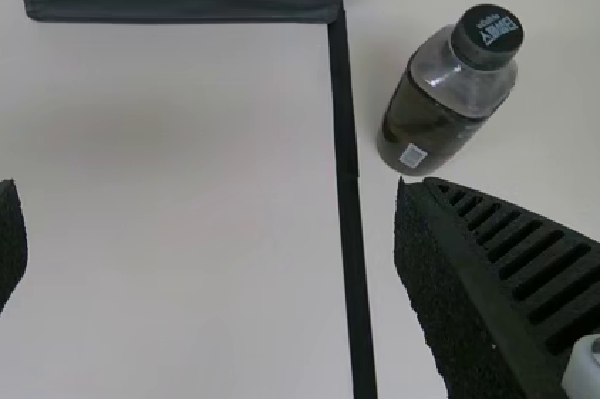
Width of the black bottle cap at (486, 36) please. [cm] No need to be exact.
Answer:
Looks like 4 centimeters.
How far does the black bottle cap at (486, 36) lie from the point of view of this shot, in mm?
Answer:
The depth is 336 millimeters.
